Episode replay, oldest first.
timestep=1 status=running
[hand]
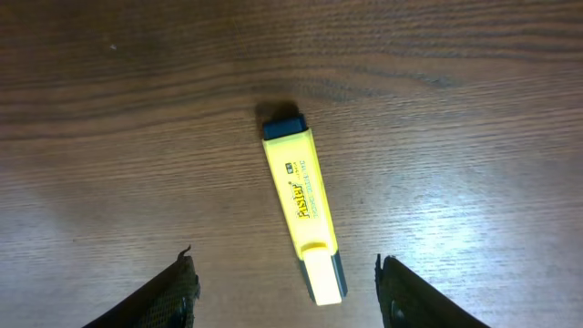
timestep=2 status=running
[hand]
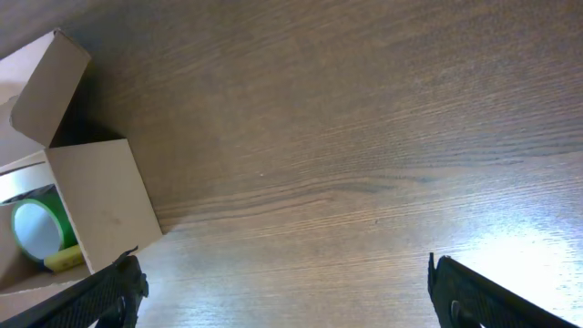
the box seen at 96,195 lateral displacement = Left by 8.0 inches
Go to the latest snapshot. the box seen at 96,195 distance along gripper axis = 7.6 inches
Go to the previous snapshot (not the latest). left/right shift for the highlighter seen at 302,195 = Right by 0.3 inches
